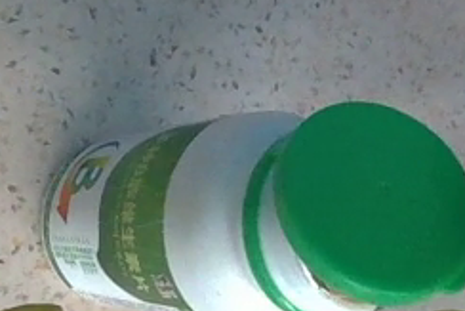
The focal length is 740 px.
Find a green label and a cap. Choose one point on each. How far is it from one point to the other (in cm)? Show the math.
Green label: pixel (134, 191), depth ≈ 17.2 cm
Cap: pixel (376, 199), depth ≈ 13.7 cm
Offset across the image ≈ 4.9 cm
Depth offset = 17.2 − 13.7 = 3.5 cm
Straight-line distance = √(offset across the image² + depth offset²) = √(4.9² + 3.5²) = 6.0 cm
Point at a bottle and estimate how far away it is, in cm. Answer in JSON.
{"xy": [269, 224], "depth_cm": 13.9}
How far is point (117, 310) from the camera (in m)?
0.23
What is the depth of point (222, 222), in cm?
14.8
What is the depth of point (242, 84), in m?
0.27
